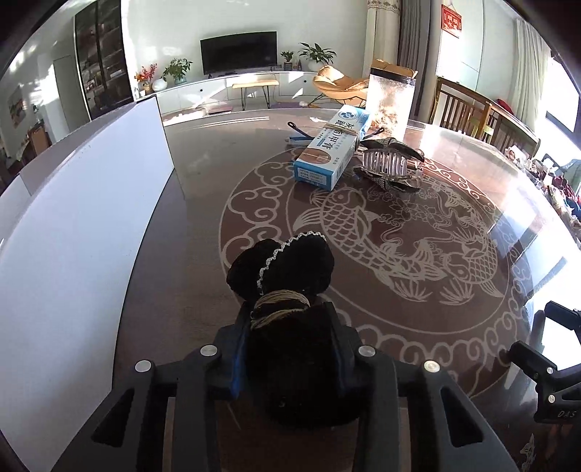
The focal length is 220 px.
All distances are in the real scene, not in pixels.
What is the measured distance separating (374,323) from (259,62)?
2.934m

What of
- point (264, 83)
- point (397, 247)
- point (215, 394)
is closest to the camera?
point (215, 394)

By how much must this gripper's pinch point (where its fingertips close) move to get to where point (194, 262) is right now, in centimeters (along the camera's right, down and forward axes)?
(-6.7, -2.7, 2.6)

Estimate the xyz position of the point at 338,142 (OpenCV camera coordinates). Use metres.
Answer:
(0.056, -0.114, 0.208)

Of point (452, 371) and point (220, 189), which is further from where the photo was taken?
point (220, 189)

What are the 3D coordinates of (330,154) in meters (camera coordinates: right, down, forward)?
(0.045, -0.096, 0.201)

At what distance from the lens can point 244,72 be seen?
2.012m

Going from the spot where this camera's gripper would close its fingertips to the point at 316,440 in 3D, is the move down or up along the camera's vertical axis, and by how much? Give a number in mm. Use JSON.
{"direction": "down", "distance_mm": 63}

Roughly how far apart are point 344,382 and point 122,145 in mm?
208

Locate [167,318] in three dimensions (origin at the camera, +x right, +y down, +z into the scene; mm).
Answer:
(-77, 43, 128)

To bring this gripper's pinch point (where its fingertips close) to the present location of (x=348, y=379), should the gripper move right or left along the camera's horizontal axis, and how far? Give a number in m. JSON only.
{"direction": "right", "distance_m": 0.022}

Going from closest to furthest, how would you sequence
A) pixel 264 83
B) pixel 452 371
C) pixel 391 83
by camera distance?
pixel 452 371, pixel 391 83, pixel 264 83

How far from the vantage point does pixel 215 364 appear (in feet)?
0.229

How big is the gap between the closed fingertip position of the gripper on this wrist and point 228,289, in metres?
0.040

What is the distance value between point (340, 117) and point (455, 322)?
0.248 metres

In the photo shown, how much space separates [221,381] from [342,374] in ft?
0.134

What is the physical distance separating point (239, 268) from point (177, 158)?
0.815ft

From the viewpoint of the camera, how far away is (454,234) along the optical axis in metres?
0.176

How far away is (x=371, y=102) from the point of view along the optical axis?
0.321 metres

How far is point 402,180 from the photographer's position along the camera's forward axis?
0.595 ft

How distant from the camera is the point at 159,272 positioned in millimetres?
150

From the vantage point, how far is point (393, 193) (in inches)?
8.37

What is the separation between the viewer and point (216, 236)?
0.173 meters

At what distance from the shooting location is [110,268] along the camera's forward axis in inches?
4.70

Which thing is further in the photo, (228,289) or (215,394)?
(228,289)

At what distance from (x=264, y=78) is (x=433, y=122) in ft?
6.348

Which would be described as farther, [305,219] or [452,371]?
[305,219]
